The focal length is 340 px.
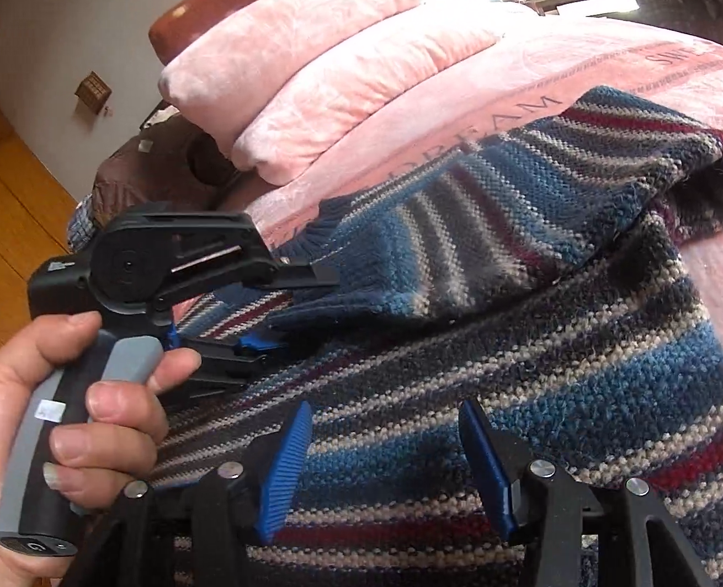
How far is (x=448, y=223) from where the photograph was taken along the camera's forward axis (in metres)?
0.20

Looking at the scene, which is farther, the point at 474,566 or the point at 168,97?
the point at 168,97

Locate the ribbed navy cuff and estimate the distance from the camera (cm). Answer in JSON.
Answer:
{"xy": [329, 308], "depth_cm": 19.1}

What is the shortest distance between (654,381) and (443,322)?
102 millimetres

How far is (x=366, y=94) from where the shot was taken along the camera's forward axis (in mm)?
527

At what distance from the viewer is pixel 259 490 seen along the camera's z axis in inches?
2.86

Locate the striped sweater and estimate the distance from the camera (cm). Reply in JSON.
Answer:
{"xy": [522, 382], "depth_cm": 12.0}

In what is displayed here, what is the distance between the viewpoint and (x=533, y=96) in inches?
11.68

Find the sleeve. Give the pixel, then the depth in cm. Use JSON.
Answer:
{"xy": [522, 178], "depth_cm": 17.9}

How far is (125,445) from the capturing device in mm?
99

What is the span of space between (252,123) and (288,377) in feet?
1.70

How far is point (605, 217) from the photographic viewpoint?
0.12m

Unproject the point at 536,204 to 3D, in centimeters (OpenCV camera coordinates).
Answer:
(9.2, -4.9, 15.9)

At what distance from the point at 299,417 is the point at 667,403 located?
13.0cm

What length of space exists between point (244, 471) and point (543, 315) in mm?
128

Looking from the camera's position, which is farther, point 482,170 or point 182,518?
point 482,170

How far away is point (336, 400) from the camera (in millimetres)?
176

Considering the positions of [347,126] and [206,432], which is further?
[347,126]

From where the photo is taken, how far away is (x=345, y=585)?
9.9cm

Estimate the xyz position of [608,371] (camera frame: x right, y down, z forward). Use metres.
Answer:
(0.090, 0.027, 0.097)
